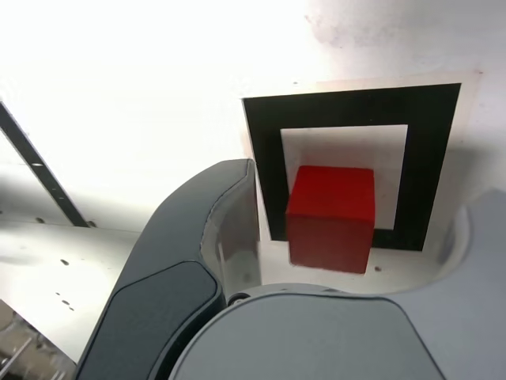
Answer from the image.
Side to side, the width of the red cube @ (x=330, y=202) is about 4.0 centimetres.
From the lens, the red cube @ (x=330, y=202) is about 14.9 centimetres away.
